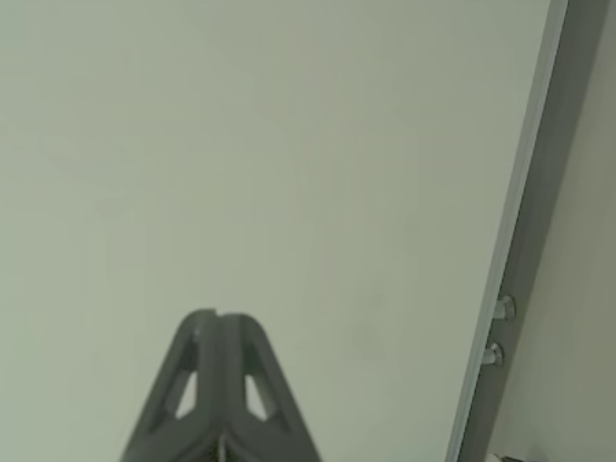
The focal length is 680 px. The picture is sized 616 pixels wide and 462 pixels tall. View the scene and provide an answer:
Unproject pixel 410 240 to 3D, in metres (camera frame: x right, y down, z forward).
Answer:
(0.127, 0.014, 0.889)

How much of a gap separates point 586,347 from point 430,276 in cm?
20.1

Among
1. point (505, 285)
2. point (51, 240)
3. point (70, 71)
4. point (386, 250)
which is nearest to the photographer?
point (70, 71)

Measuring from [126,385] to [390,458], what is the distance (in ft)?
1.449

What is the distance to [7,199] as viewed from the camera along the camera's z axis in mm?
746

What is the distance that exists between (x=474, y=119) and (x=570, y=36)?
14.6 cm

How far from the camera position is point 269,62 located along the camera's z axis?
743 millimetres

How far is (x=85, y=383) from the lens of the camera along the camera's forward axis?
89.1cm

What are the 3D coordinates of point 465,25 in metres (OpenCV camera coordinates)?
(0.164, -0.218, 0.770)

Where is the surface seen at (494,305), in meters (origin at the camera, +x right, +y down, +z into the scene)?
(0.250, 0.104, 0.968)

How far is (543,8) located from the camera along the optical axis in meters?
0.779

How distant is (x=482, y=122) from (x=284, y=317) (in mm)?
340

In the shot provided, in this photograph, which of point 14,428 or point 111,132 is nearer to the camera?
point 111,132

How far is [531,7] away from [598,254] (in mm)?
291

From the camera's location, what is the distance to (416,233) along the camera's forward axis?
886 mm

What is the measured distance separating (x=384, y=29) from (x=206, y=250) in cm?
32.5

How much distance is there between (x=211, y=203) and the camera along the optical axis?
0.806 meters

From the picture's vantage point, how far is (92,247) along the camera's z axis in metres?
0.799

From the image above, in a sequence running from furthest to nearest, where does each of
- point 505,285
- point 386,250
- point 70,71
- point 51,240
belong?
1. point 505,285
2. point 386,250
3. point 51,240
4. point 70,71

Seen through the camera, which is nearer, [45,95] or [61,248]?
[45,95]

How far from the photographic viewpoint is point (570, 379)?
906 mm

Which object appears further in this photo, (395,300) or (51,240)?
(395,300)

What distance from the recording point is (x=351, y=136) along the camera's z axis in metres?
0.805
